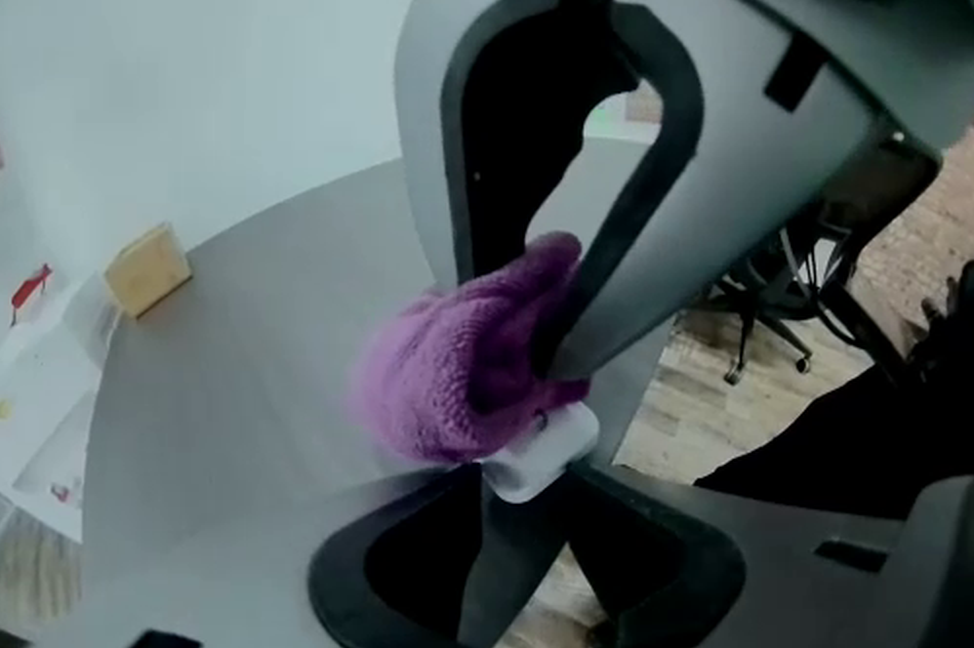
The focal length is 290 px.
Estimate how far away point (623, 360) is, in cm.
15.4
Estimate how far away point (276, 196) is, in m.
0.522
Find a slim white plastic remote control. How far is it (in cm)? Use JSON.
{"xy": [541, 449], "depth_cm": 8.8}
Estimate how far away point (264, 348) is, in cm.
18.1
